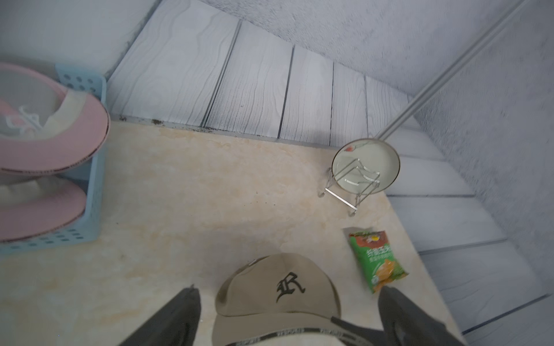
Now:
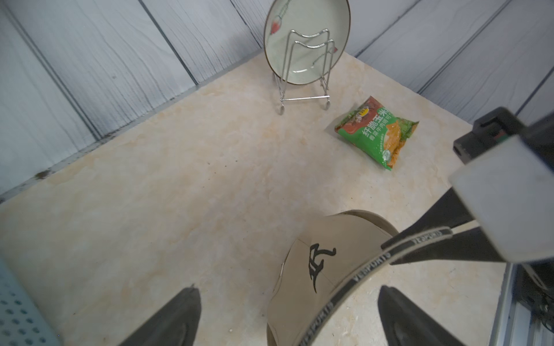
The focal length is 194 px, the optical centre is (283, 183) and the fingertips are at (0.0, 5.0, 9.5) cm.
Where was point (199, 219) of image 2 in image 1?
[229, 224]
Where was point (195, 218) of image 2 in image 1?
[227, 222]
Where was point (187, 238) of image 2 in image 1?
[215, 230]
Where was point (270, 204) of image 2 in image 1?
[278, 251]
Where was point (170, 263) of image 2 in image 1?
[193, 239]
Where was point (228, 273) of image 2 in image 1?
[223, 277]
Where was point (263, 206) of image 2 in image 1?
[273, 248]
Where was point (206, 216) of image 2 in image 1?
[234, 226]
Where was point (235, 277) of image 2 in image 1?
[226, 283]
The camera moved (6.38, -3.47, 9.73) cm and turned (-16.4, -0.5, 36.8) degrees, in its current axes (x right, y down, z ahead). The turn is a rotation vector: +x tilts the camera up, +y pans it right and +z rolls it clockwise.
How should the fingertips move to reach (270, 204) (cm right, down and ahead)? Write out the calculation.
Match in image 1: (278, 251)
Lens distortion: small, but non-square pixels can throw off triangulation
Depth: about 34.3 cm
Right of the camera = (x - centre x) * depth / focal length = (270 - 283) * 34.3 / 194 = -2.3 cm
Down from the camera = (y - centre y) * depth / focal length = (204 - 183) * 34.3 / 194 = 3.7 cm
Offset = (right, down, depth) - fingertips = (-2.3, 3.7, 34.3) - (0.0, 5.0, 9.5) = (-2.3, -1.3, 24.8) cm
Between the fingers? no
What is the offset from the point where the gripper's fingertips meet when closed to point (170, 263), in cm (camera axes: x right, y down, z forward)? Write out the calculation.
Match in image 1: (193, 239)
Lens distortion: small
With the camera's turn undone = (193, 239) rotated by (16.4, 0.5, -36.8) degrees = (232, 224)
Disparity in x = 232 - 170 = 62 px
Pixels from centre = 232 - 283 = -51 px
Depth = (focal length * move right - pixels from centre * move ahead) / disparity = (194 * 6.38 - (-51) * 9.73) / 62 = (1237.72 - (-496.23)) / 62 = 1733.95 / 62 = 28.0 cm
Right of the camera: about -16.3 cm
Down from the camera: about 10.9 cm
Offset = (right, down, depth) - fingertips = (-16.3, 10.9, 28.0) - (0.0, 5.0, 9.5) = (-16.3, 5.9, 18.5) cm
Between the fingers? no
